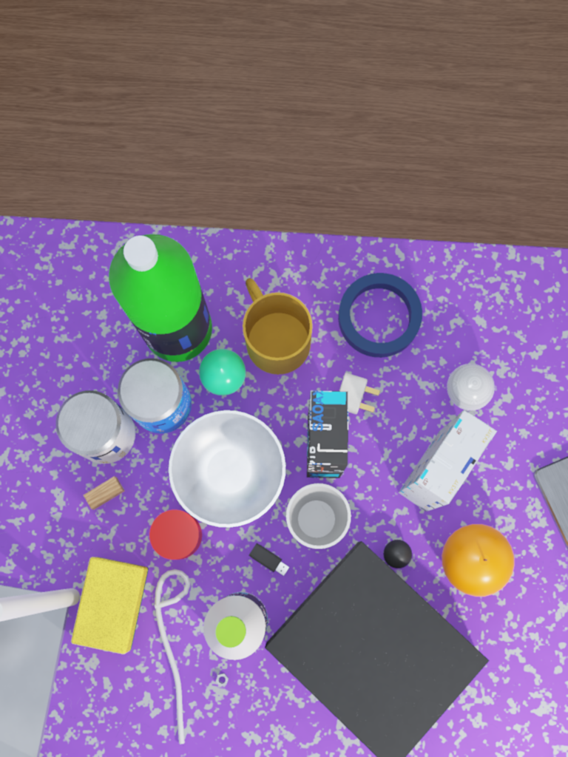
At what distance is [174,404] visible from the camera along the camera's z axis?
1089 millimetres

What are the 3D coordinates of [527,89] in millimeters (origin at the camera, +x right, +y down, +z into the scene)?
(548, -651, 2171)

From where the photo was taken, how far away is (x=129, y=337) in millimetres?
1217

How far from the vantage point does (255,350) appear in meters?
1.121

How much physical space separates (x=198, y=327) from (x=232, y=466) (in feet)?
0.603

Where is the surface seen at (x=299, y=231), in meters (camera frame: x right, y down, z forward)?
(0.035, -0.323, 2.114)

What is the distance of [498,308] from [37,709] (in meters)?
0.738

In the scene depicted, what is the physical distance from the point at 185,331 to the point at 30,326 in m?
0.253

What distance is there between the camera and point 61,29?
220.6 centimetres

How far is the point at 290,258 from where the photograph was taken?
4.049ft

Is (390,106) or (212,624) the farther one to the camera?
(390,106)

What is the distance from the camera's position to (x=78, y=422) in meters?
1.086

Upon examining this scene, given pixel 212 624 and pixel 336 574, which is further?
pixel 336 574

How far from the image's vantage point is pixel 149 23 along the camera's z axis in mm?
2207

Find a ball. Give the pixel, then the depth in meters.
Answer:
(470,387), 1.145 meters

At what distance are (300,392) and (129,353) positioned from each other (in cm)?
22.1

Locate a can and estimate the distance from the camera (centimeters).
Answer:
(95, 427), 108.5 centimeters

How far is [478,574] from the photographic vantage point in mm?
1087

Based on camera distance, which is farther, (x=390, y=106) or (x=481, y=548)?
(x=390, y=106)
